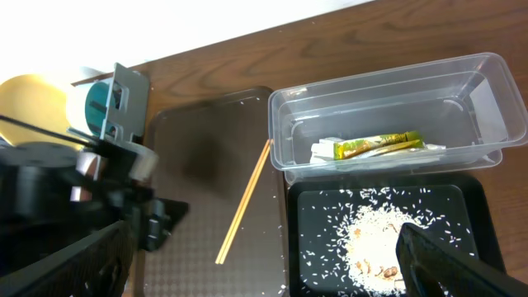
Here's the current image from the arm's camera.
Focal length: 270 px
Work out how far the gripper fingertips are from the green-and-yellow wrapper @ (349, 148).
Answer: 14.3 inches
Compute the distance between the fingertips and the black tray @ (459, 186).
Answer: 16.5 inches
